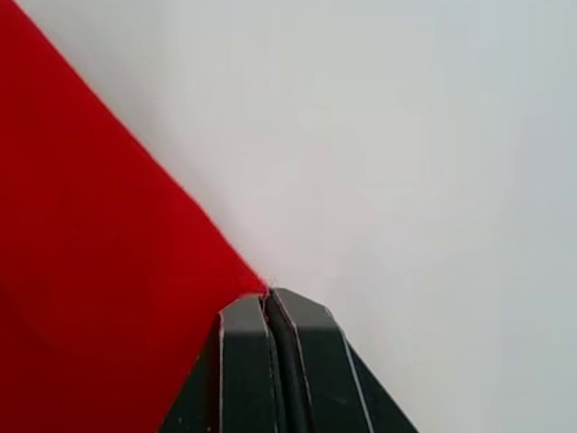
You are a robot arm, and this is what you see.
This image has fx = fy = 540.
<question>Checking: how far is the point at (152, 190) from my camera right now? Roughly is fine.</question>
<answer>around 0.11 m</answer>
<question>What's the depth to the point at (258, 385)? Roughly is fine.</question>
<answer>around 0.06 m</answer>
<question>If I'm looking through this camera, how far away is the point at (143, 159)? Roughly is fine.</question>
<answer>around 0.12 m</answer>
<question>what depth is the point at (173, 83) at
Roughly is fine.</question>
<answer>around 0.14 m</answer>
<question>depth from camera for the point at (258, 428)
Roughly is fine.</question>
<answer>around 0.06 m</answer>
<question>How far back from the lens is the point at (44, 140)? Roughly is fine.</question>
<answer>around 0.11 m</answer>
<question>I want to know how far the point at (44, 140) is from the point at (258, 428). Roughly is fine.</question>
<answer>around 0.08 m</answer>
